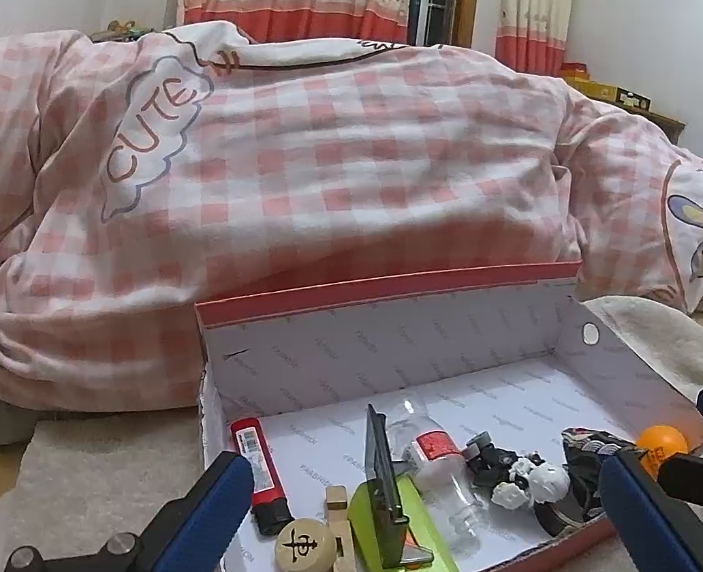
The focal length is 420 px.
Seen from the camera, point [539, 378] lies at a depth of 30.2 centimeters.
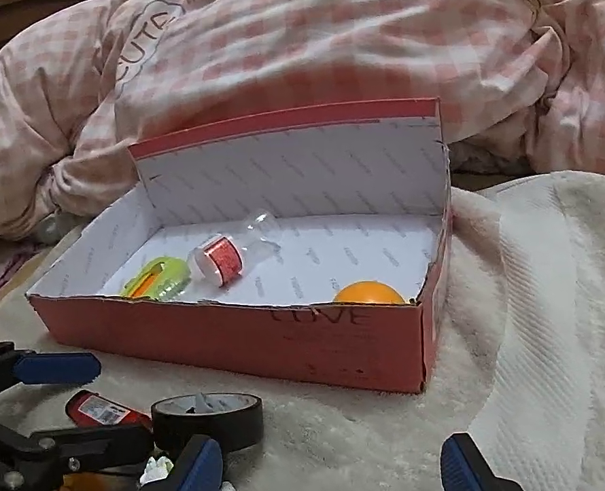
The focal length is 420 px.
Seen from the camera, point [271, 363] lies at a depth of 19.7 centimeters.
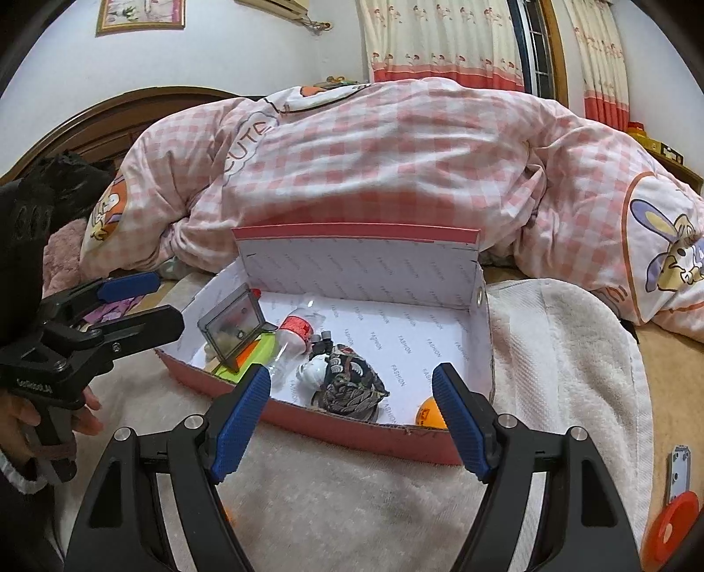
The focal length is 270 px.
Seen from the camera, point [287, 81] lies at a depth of 160.8 centimeters.
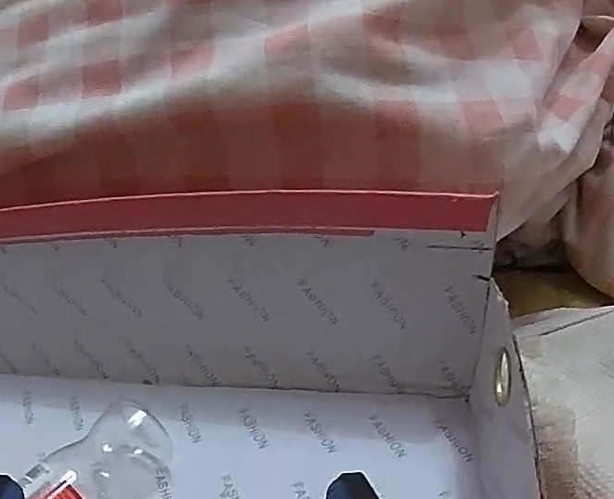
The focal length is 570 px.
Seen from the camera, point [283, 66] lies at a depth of 20.1 centimeters.
